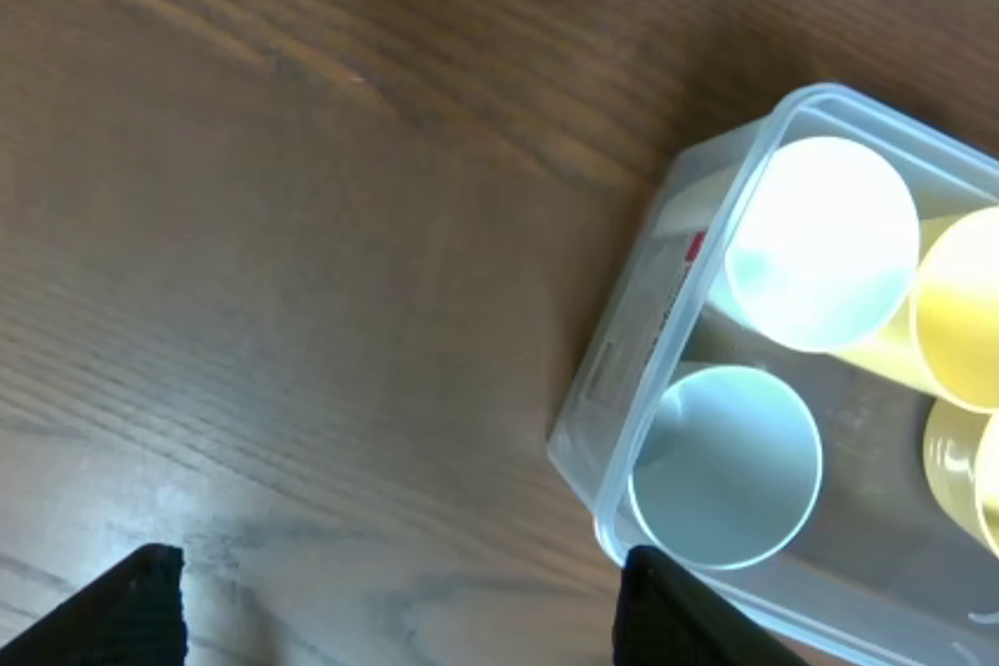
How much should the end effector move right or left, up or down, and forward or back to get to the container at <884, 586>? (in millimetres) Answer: 258 right, 228 down, 222 forward
